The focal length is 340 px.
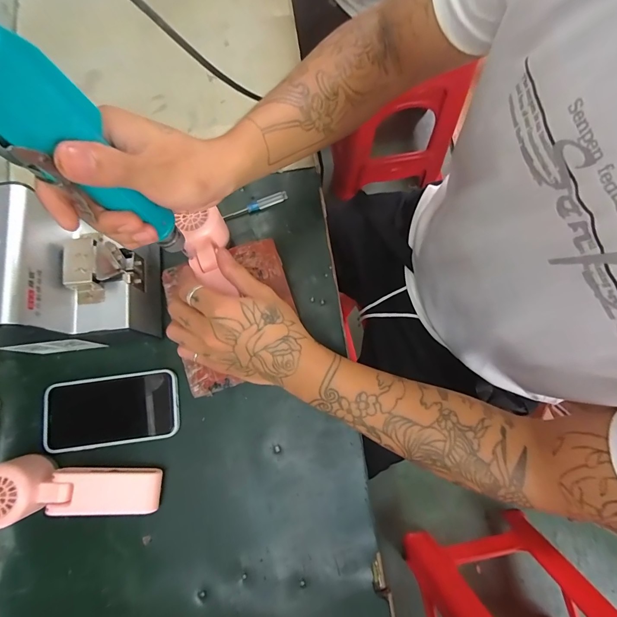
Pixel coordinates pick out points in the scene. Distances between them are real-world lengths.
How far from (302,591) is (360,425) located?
0.626 ft

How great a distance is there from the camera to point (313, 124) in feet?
1.077

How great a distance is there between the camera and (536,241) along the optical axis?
261 mm

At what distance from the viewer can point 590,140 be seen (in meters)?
0.204

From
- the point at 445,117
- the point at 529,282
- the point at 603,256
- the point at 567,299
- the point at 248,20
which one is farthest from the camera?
the point at 445,117

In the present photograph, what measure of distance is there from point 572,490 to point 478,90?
33.9 cm

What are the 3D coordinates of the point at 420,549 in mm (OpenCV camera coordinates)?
(299, 642, 918)

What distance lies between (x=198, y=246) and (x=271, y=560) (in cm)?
33.9

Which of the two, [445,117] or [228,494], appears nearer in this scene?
[228,494]

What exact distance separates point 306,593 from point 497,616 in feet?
2.804

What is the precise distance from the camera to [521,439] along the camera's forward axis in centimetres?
30.5

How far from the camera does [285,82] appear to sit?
12.81 inches

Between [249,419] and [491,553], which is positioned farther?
[491,553]

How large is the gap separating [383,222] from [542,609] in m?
1.081

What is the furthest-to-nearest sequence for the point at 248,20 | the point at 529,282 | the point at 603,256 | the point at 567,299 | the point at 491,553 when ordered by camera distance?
the point at 491,553, the point at 248,20, the point at 529,282, the point at 567,299, the point at 603,256

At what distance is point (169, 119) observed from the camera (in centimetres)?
47.8

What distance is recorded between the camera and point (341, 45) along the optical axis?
1.080ft

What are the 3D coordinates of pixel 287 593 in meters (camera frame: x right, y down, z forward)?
(-0.021, 0.292, 0.353)

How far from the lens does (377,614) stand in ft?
1.148

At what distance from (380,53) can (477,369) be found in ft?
1.251

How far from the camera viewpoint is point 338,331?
1.333 feet

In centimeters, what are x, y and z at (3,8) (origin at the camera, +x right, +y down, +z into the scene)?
(-45.0, -44.3, 50.8)

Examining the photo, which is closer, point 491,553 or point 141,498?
point 141,498
